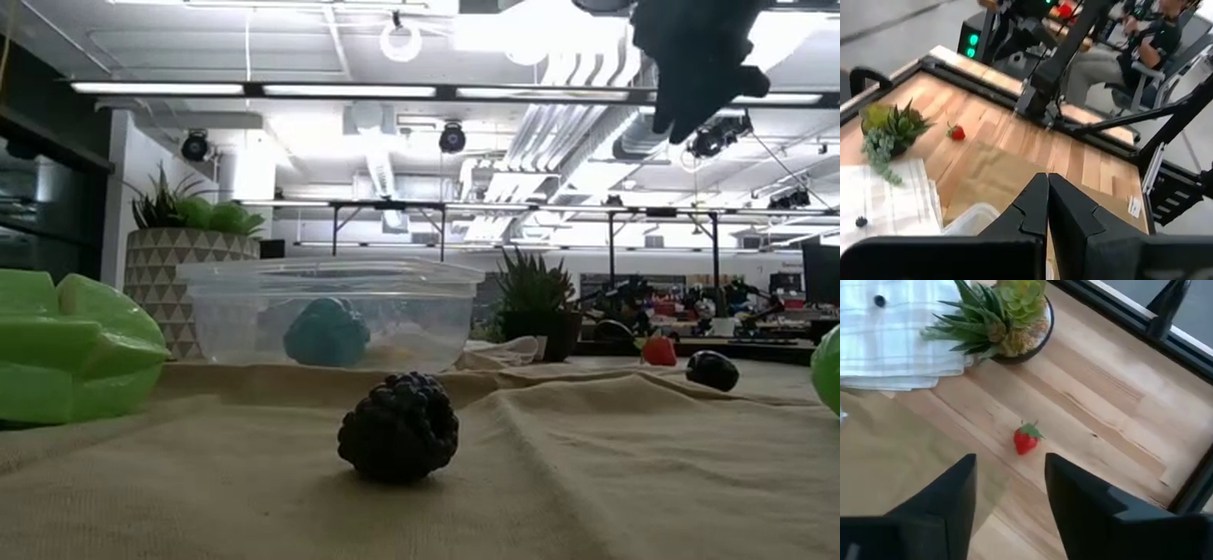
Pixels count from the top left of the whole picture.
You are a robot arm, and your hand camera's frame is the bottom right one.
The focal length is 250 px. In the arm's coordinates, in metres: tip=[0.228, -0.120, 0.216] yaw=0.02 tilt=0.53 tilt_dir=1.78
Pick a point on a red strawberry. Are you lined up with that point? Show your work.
Red strawberry: pixel (1026, 440)
Going straight down, the gripper lands at: (1017, 462)
Error right in the image ~ 0.012 m
Error up in the image ~ 0.028 m
Image right, in the arm's axes = (cos(yaw), sin(yaw)) = (cos(0.02), sin(0.02)) = (1.000, 0.020)
Image up, in the arm's axes = (-sin(yaw), cos(yaw)) = (-0.020, 1.000)
Move = error right * image right + error up * image up = 0.012 * (1.000, 0.020) + 0.028 * (-0.020, 1.000) = (0.011, 0.028) m
New position = tip + move = (0.228, -0.120) + (0.011, 0.028) = (0.239, -0.092) m
Length of the move = sqrt(0.011**2 + 0.028**2) = 0.030 m
Lined up (within 0.02 m)? 0.030 >= 0.02, so no
